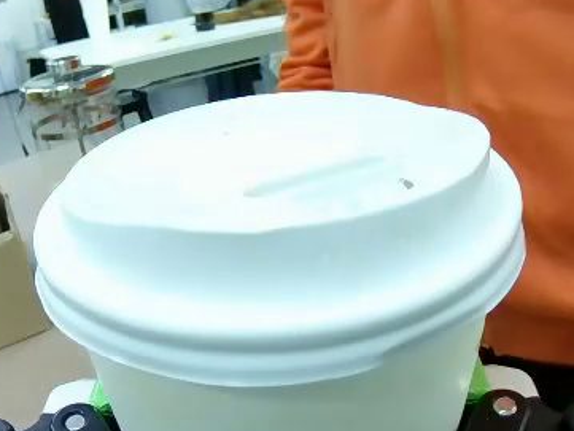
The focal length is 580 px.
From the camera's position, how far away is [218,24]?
6.027 feet

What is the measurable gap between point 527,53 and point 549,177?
0.205 ft

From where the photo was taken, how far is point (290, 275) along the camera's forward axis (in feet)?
0.223

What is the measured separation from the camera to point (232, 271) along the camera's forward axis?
68 mm

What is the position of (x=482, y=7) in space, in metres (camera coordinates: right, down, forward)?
(0.095, -0.098, 0.254)

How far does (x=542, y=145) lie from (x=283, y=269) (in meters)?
0.236

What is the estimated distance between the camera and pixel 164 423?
8.3 cm

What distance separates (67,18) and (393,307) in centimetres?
446.7

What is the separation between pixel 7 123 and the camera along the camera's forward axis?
13.568ft

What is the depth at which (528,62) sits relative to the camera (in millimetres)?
251

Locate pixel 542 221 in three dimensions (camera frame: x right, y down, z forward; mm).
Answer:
(133, 5, 282)

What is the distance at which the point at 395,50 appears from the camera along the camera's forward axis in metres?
0.304

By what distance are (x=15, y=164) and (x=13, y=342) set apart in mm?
454

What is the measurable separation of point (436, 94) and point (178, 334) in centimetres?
26.0

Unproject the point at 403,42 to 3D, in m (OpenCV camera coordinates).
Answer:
(0.063, -0.092, 0.298)

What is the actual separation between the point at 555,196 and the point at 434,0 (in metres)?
0.115

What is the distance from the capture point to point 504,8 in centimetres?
24.8

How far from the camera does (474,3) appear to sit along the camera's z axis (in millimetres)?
257
